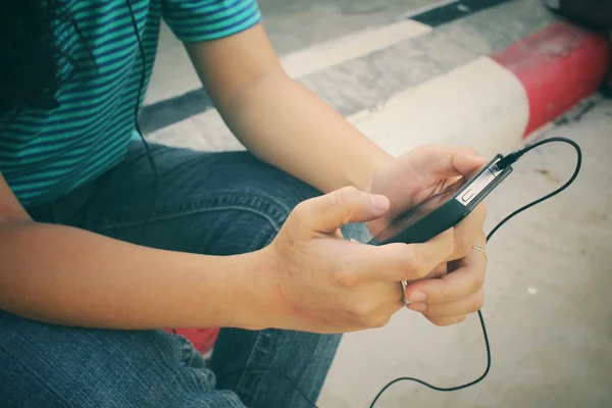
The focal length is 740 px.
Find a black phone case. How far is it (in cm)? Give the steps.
Location: (445, 213)
Edges: (370, 244), (511, 169)
Span in the image = √((511 - 370)² + (244 - 169)²) = 160 px
Real span ≈ 9.4 cm
Depth = focal length × real span / span in the image = 740 × 9.4 / 160 = 43.5 cm
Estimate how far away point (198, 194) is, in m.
0.58
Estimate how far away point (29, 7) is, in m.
0.46
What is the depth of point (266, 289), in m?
0.46
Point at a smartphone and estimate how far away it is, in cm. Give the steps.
Location: (444, 207)
Edges: (370, 244), (511, 166)
Span in the image = √((511 - 370)² + (244 - 166)²) = 161 px
Real span ≈ 9.6 cm
Depth = focal length × real span / span in the image = 740 × 9.6 / 161 = 44.1 cm
